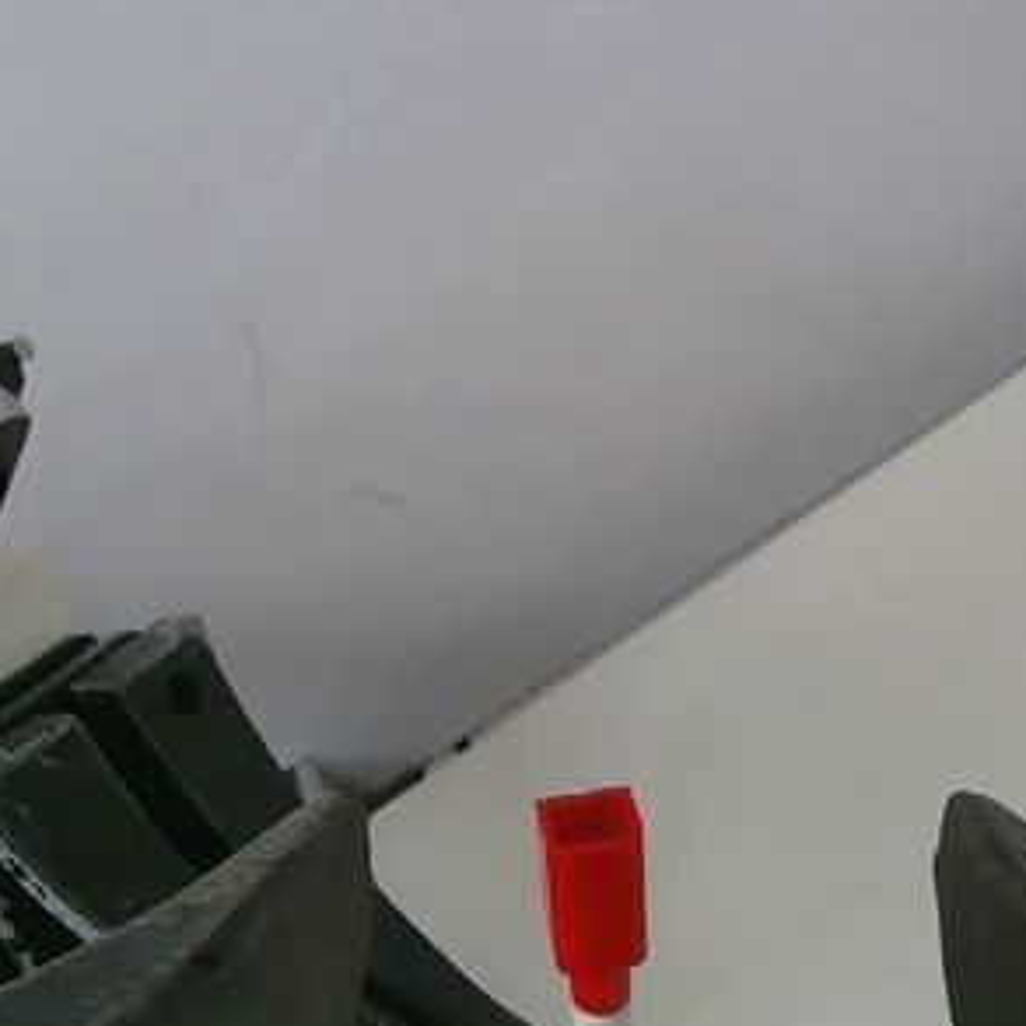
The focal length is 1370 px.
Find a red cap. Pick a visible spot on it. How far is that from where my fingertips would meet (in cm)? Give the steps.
Where the fingertips would meet: at (652, 813), depth ≈ 14.9 cm
Red cap: at (593, 831), depth ≈ 18.0 cm
Ahead = object depth − fingertip depth = 18.0 − 14.9 = 3.1 cm
Right of the fingertips ≈ -0.8 cm
Down from the fingertips ≈ 0.6 cm
Distance = √(ahead² + right² + down²) = √(3.1² + (-0.8)² + 0.6²) = 3.3 cm
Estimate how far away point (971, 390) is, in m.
0.842
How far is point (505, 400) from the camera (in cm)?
72.1
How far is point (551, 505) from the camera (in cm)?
76.5
